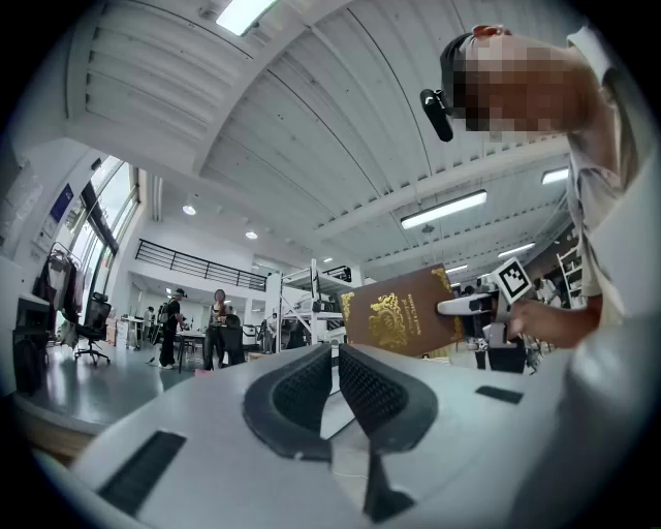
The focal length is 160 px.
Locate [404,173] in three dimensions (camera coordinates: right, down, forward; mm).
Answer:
(884, -1113, 1634)

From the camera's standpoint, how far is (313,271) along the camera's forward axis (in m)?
1.64

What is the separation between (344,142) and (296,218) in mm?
1325

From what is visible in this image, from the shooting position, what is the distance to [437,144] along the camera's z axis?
1.23 metres

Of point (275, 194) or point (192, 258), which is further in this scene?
point (192, 258)

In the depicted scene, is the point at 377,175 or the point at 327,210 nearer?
the point at 377,175

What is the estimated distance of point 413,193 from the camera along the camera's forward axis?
1748mm

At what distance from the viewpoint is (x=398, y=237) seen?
3.02m

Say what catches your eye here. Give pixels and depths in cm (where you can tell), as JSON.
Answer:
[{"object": "ceiling strip light", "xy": [444, 210], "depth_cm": 170.1}, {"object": "windows", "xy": [104, 208]}]

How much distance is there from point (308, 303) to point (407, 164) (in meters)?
1.99

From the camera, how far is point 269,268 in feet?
27.93

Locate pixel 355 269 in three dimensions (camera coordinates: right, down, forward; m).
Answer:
(0.577, 0.113, 3.672)

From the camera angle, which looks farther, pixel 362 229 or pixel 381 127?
pixel 362 229

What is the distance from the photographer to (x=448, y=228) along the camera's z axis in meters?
2.73

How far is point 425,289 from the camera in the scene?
10.87 inches

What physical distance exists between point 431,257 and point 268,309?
694.7cm

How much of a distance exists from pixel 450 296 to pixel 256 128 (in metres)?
1.82

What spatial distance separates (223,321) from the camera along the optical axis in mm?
1779
